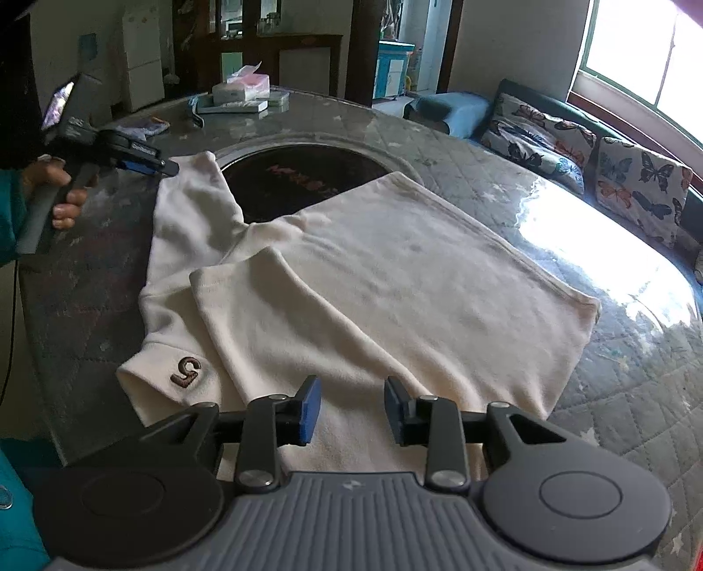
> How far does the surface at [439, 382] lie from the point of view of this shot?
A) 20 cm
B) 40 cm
A) 20 cm
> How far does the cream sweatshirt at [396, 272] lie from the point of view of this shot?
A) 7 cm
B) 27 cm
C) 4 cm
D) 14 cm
B) 27 cm
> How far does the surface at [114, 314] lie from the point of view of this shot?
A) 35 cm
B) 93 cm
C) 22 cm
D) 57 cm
C) 22 cm
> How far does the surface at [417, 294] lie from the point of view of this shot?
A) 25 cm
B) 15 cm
A) 25 cm
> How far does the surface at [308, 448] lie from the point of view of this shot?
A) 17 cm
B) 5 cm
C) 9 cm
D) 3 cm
A) 17 cm
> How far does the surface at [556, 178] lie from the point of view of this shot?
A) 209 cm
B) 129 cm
B) 129 cm
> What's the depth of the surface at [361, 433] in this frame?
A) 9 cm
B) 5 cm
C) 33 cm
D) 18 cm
D) 18 cm
